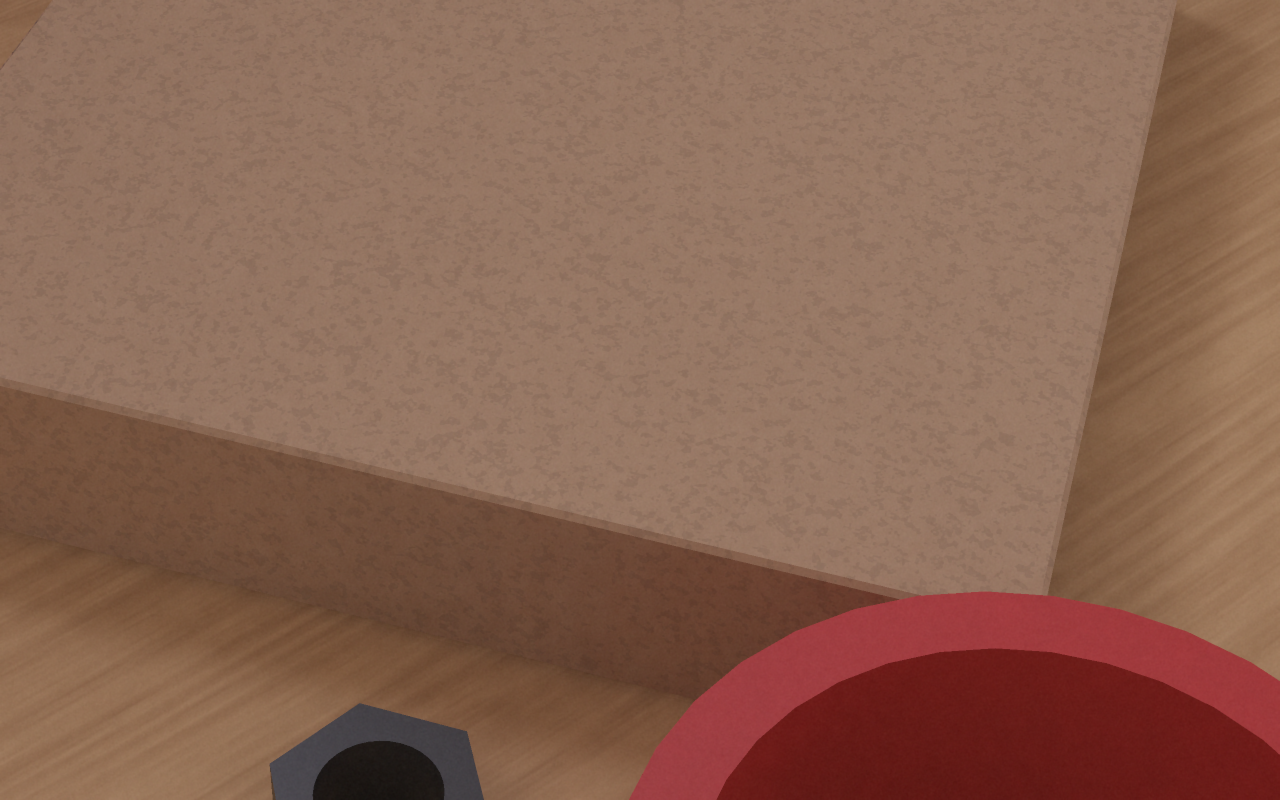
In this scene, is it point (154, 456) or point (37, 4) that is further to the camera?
point (37, 4)

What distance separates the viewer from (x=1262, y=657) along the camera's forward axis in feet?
1.20

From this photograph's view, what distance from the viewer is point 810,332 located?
36.4 cm

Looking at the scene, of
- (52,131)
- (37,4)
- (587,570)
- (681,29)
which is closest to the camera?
(587,570)

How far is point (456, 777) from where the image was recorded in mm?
328

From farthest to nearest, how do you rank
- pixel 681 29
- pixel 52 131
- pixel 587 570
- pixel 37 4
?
pixel 37 4
pixel 681 29
pixel 52 131
pixel 587 570

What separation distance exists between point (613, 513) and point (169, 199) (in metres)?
0.09

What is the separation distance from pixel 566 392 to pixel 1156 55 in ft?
0.41

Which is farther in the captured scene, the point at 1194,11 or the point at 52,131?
the point at 1194,11

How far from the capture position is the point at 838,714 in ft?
0.99

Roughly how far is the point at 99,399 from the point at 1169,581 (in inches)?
6.12

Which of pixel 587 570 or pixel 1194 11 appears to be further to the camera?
pixel 1194 11

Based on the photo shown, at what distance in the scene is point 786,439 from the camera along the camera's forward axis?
0.35 metres

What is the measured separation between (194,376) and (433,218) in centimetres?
4.6

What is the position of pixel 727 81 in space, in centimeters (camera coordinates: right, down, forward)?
(1.4, -5.0, 40.4)

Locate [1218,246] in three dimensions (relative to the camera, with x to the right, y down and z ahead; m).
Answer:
(0.097, -0.026, 0.430)

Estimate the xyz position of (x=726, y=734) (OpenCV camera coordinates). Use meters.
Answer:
(0.010, 0.038, 0.291)

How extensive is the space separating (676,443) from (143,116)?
0.10 m

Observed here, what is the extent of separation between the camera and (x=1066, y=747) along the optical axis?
0.31 metres

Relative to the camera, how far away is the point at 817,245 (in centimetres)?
37.7

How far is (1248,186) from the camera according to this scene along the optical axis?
0.44 meters

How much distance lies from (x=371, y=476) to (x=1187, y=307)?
149 mm

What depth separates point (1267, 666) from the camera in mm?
365
